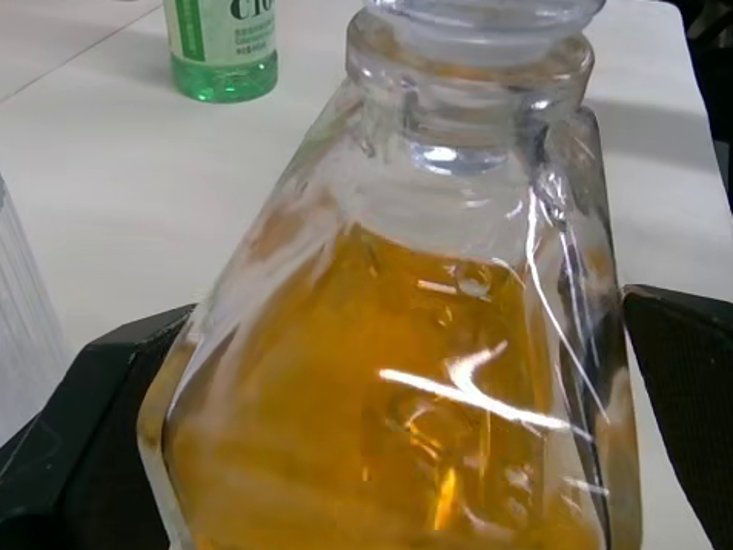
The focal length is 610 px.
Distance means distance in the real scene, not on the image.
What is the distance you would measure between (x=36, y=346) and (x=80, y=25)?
1.213 feet

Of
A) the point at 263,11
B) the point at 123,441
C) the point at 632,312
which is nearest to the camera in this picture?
the point at 123,441

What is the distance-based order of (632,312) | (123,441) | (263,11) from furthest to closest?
(263,11), (632,312), (123,441)

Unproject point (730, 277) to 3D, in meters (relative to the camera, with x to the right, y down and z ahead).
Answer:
(0.154, 0.001, 0.254)

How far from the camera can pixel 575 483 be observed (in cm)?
6.6

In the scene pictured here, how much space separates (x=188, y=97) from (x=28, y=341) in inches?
9.80

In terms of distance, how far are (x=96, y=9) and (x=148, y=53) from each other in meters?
0.09

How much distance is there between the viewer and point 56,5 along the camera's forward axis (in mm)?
447

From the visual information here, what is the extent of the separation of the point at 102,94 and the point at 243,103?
0.273 feet

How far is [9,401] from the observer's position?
0.436ft

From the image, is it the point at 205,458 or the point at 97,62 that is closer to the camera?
the point at 205,458

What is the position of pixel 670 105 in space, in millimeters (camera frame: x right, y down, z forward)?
(193, -108, 381)

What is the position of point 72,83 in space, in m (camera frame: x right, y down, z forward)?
(-0.177, -0.115, 0.356)

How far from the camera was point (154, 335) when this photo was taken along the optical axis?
7.7cm

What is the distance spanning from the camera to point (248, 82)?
1.140 feet

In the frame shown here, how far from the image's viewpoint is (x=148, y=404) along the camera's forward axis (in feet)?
0.23

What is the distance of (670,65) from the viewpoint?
0.43 metres

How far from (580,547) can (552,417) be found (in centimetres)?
1.4

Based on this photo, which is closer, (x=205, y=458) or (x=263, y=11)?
(x=205, y=458)

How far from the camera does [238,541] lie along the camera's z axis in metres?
0.07

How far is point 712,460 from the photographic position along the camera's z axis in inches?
2.99

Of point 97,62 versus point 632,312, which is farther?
point 97,62

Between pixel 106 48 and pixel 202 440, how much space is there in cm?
40.1
